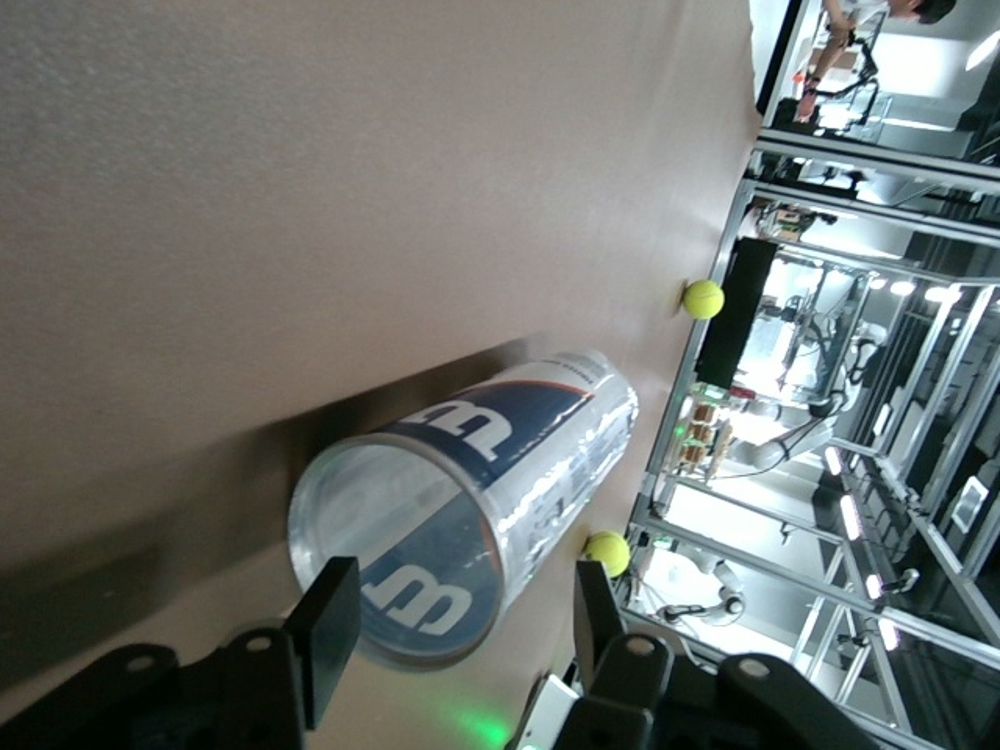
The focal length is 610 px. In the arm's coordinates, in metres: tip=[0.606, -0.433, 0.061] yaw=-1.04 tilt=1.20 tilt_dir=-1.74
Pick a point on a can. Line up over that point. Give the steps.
Can: pixel (449, 500)
Spot straight below the gripper: (274, 518)
Error right in the image ≈ 0.038 m
Error up in the image ≈ -0.012 m (measured parallel to the ground, though from here the point appears above the landing spot)
Image right, in the arm's axes = (cos(yaw), sin(yaw)) = (cos(-1.04), sin(-1.04)) = (0.506, -0.862)
Image up, in the arm's axes = (-sin(yaw), cos(yaw)) = (0.862, 0.506)
Move = error right × image right + error up × image up = 0.038 × (0.506, -0.862) + (-0.012) × (0.862, 0.506) = (0.009, -0.039) m
Goal = tip + move = (0.606, -0.433) + (0.009, -0.039) = (0.615, -0.472) m
Distance to move = √(0.009² + (-0.039)²) = 0.040 m
Already lined up (within 0.02 m)? 0.040 ≥ 0.02, so no
